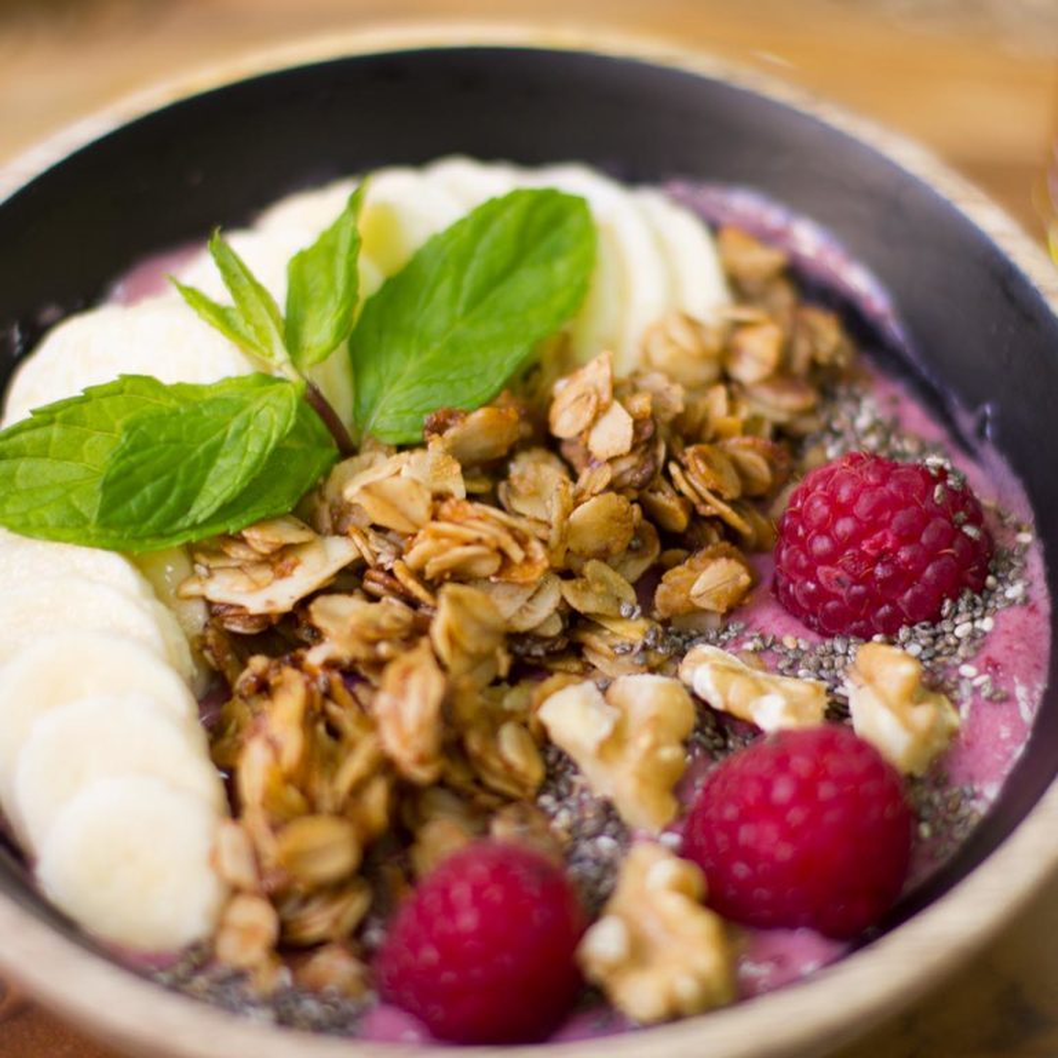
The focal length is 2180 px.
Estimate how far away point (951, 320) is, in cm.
29.3
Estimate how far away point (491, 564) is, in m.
0.247
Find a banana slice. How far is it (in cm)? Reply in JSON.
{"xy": [616, 269], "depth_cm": 29.9}
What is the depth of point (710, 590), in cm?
25.5
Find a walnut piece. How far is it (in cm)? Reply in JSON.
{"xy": [659, 941], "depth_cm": 22.0}
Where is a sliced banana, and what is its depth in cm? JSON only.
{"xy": [105, 754], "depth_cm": 23.1}
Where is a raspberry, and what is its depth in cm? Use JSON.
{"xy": [802, 834], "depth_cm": 22.2}
